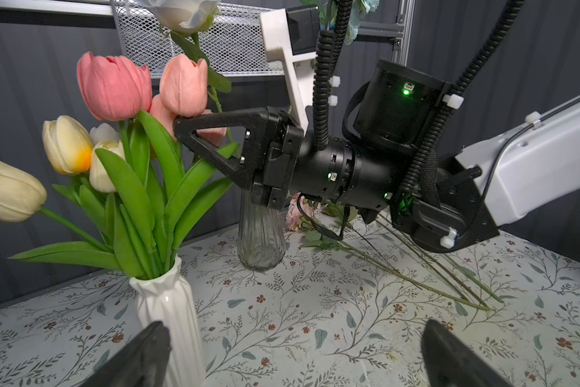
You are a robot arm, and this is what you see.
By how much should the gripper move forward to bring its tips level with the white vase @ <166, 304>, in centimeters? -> The white vase @ <166, 304> is 13.0 cm ahead.
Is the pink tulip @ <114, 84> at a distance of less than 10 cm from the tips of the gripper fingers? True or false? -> false
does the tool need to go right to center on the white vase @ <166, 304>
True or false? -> false
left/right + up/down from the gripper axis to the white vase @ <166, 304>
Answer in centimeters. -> It's 13.5 cm to the left and 14.1 cm down.
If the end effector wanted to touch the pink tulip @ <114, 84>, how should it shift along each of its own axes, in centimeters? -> Measured from the fingertips in gripper coordinates, the pink tulip @ <114, 84> lies 13.4 cm to the left, 6.4 cm up and 14.4 cm forward.
